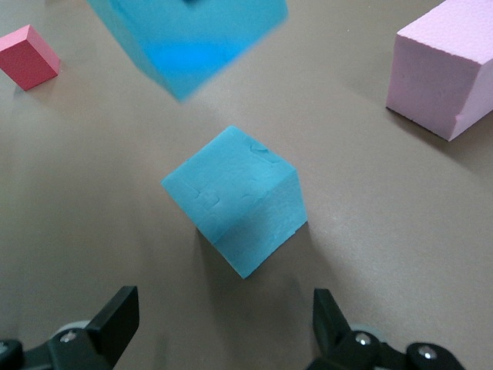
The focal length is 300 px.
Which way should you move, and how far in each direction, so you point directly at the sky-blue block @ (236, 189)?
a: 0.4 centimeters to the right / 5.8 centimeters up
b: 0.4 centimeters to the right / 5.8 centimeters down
a
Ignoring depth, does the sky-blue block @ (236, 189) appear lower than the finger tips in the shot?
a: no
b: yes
a
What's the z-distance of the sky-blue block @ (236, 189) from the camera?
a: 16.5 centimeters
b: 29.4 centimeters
a
